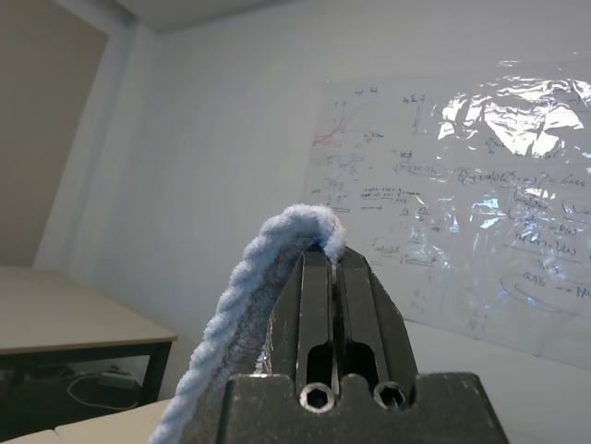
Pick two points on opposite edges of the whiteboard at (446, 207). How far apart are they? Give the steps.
Physical size ~ 93.2 cm
Endpoints: (446, 77), (446, 328)
Size in pixels = 328 - 77 = 251 px
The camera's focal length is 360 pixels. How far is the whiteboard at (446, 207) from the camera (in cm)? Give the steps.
Depth = focal length * physical size / size in pixels = 360 * 93.2 / 251 = 133.7 cm
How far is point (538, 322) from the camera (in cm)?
107.3
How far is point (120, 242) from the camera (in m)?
2.214
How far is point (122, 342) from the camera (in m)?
1.225
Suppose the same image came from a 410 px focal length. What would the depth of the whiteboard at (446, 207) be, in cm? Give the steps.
Depth = focal length * physical size / size in pixels = 410 * 93.2 / 251 = 152.2 cm
